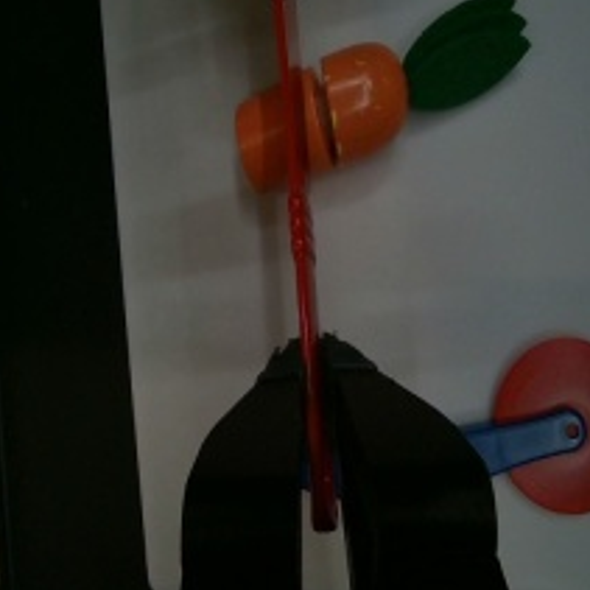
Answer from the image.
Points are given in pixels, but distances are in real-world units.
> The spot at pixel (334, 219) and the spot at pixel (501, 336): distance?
From the spot at pixel (334, 219) to the spot at pixel (501, 336) it is 8.8 centimetres.
